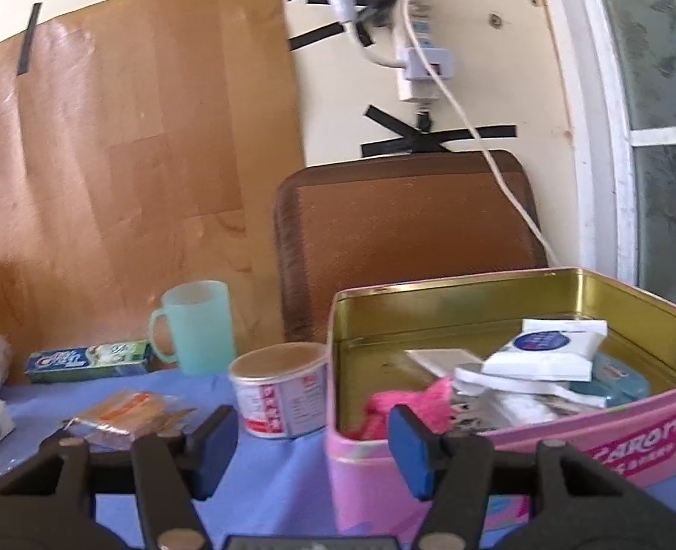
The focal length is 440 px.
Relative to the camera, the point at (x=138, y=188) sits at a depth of 54.2 centimeters.
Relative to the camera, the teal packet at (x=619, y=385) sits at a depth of 25.3 centimeters.
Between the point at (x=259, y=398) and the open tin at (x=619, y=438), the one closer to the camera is the open tin at (x=619, y=438).
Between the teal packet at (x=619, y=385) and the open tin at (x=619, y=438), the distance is 8.6 centimeters.
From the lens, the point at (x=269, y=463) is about 28.9 centimeters away.
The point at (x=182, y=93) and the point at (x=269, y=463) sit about 46.7 centimeters from each other.
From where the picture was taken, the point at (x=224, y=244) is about 56.9 centimeters away.
